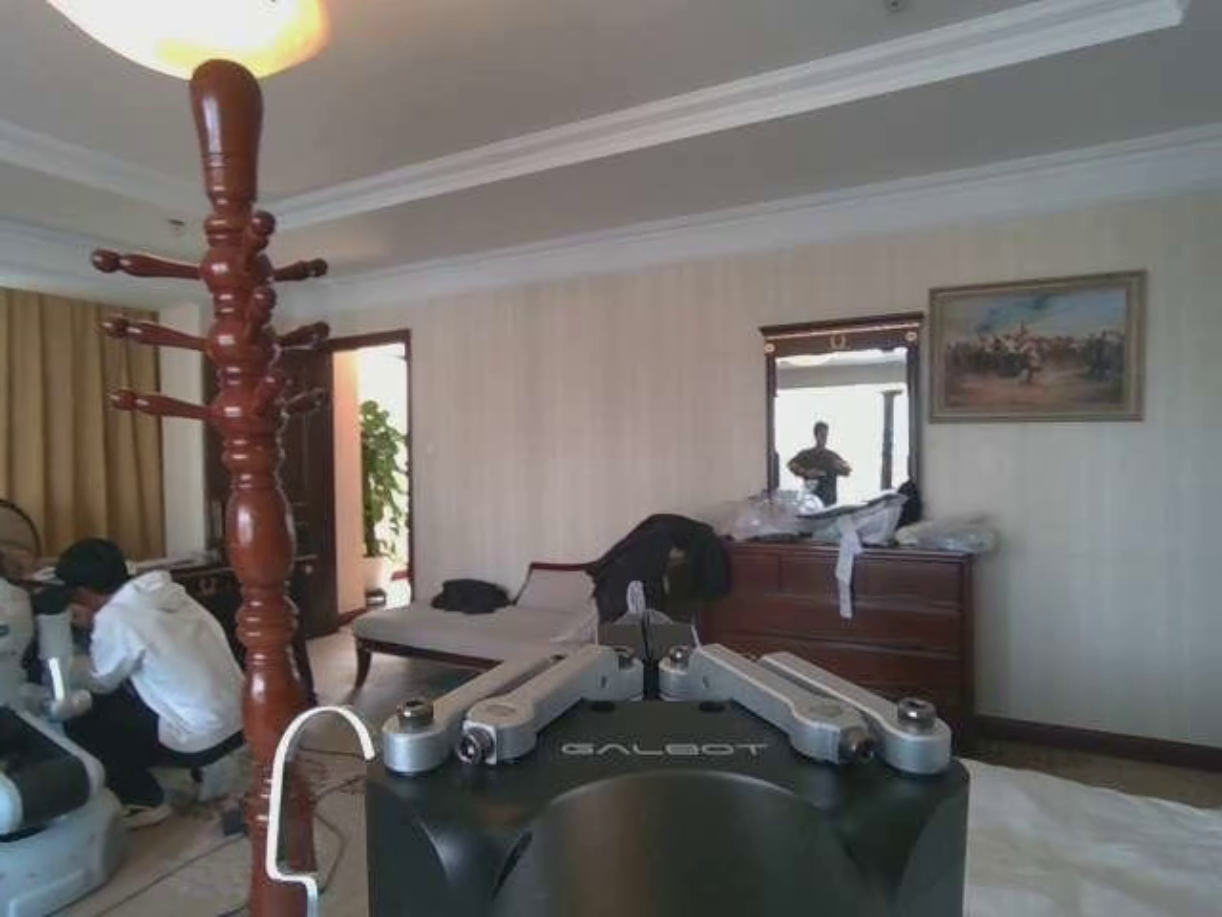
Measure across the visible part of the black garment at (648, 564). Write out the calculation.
Physical span ≈ 59.7 cm
Edge pixels: (592, 578), (722, 547)
Apparent span = √((722 - 592)² + (578 - 547)²) = 134 px
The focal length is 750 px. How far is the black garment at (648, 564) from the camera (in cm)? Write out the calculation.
Depth = focal length · physical span / apparent span = 750 · 59.7 / 134 = 334.1 cm
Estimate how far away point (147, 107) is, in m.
2.783
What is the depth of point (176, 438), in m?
4.859
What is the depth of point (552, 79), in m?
2.680
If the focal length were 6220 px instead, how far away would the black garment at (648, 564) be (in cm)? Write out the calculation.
Depth = focal length · physical span / apparent span = 6220 · 59.7 / 134 = 2771.1 cm
